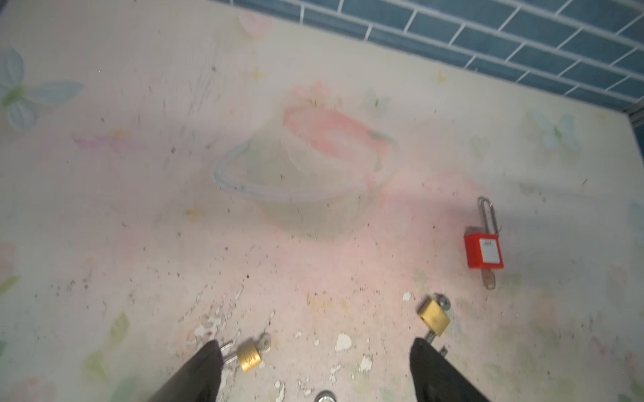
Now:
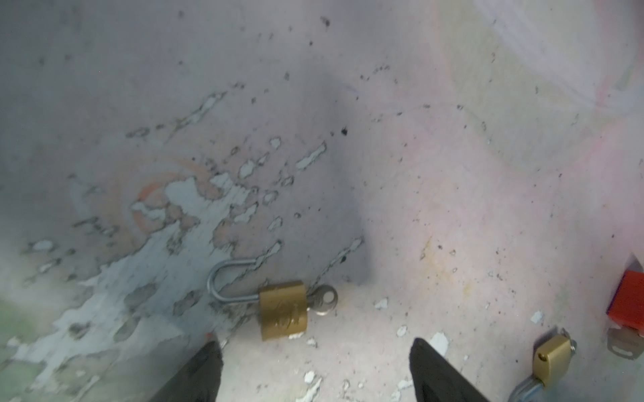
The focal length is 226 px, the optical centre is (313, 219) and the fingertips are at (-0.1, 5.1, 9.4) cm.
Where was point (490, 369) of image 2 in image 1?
[391, 340]
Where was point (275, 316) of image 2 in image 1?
[244, 358]
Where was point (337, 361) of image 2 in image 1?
[288, 371]
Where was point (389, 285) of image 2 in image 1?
[298, 323]
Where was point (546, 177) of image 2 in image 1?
[359, 231]
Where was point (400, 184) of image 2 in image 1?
[281, 280]
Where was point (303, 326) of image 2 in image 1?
[260, 359]
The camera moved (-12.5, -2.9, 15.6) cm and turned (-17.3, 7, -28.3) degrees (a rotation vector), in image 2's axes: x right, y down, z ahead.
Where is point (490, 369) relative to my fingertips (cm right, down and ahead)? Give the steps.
In image 1: (391, 340)
Lens distortion: small
Corrected for the turn = (391, 340) rotated by (17.3, -7, 28.3) degrees = (313, 276)
Disparity in x = 313 - 490 = -177 px
Pixels from centre = 313 - 313 = 0 px
Depth = (focal length * move right - pixels from centre * move ahead) / disparity = (226 * (-12.5) - 0 * 15.6) / (-177) = (-2825 - 0) / (-177) = -2825 / (-177) = 16.0 cm
Right of the camera ~ 12.7 cm
Down from the camera ~ 10.0 cm
From the fingertips = (right, down, depth) - fingertips = (12.7, 10.0, 16.0) - (-0.1, 5.1, 9.4) = (12.8, 4.9, 6.6) cm
Would closing now pinch that exact spot? no
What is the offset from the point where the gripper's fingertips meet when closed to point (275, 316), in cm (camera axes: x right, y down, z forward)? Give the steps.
In image 1: (244, 358)
Lens distortion: small, but non-square pixels can throw off triangulation
Depth by eye ~ 9.5 cm
Right of the camera ~ -1.6 cm
Down from the camera ~ 3.8 cm
From the fingertips = (right, down, depth) - fingertips = (-1.6, 3.8, 9.5) - (-0.1, 5.1, 9.4) = (-1.5, -1.3, 0.1) cm
Would closing now pinch that exact spot? maybe
